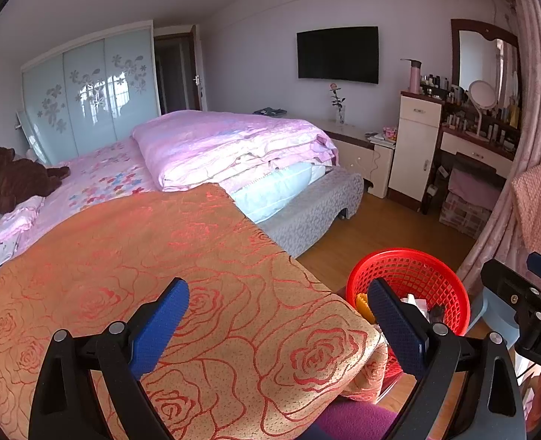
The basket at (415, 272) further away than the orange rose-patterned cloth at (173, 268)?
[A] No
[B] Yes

[B]

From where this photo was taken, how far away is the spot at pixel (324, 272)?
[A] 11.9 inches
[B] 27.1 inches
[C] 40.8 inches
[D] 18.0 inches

[C]

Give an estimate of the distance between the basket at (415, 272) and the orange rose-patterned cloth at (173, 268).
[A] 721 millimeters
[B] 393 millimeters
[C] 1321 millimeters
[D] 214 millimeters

[B]

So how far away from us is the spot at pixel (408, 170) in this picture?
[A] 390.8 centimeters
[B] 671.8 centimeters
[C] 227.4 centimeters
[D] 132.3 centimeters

[D]

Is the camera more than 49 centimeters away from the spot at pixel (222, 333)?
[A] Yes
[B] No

[B]

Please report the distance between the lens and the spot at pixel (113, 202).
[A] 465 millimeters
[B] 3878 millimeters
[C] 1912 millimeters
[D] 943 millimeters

[A]

